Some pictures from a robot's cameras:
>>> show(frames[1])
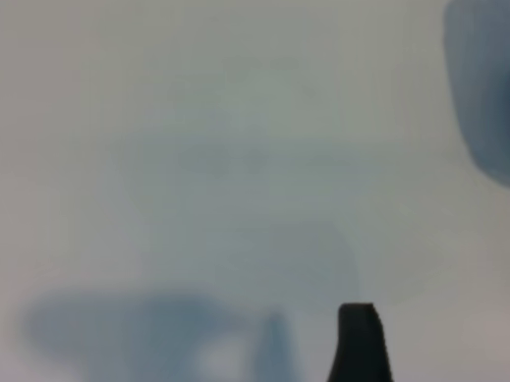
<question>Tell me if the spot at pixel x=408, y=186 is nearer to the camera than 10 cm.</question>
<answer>No.</answer>
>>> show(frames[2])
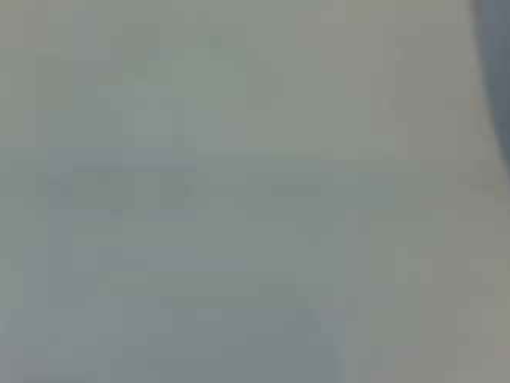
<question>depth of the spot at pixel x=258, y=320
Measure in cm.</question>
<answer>29.7 cm from the camera.</answer>
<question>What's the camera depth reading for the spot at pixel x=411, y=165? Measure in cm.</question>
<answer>The depth is 34.2 cm.</answer>
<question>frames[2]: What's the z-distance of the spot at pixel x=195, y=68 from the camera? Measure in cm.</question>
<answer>Maybe 36.1 cm.</answer>
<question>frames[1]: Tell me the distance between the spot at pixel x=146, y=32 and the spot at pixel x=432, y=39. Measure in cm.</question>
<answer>I get 21.8 cm.</answer>
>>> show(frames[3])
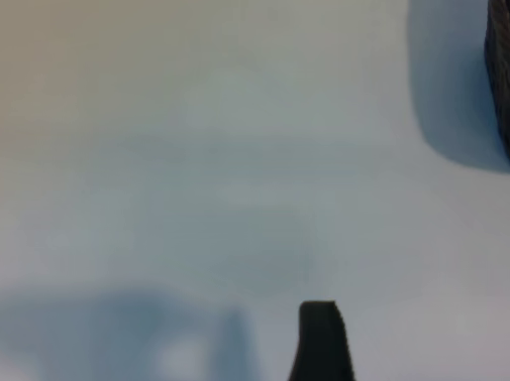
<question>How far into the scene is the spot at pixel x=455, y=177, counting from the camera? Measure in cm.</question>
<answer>About 32.9 cm.</answer>
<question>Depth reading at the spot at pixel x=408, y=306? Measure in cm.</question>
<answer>Close to 28.5 cm.</answer>
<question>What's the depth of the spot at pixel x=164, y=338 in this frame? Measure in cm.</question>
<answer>About 26.9 cm.</answer>
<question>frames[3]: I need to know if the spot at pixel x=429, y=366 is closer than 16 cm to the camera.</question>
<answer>No.</answer>
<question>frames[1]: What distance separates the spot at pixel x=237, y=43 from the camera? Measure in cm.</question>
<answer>It's about 37.7 cm away.</answer>
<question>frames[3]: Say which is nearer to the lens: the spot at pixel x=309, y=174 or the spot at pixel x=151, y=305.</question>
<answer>Closer: the spot at pixel x=151, y=305</answer>
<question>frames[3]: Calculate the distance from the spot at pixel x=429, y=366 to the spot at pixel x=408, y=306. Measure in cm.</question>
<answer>3.0 cm</answer>
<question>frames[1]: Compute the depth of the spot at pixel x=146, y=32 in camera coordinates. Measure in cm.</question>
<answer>The camera is 38.2 cm from the spot at pixel x=146, y=32.</answer>
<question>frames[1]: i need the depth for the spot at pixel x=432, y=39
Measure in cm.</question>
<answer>Its depth is about 38.1 cm.</answer>
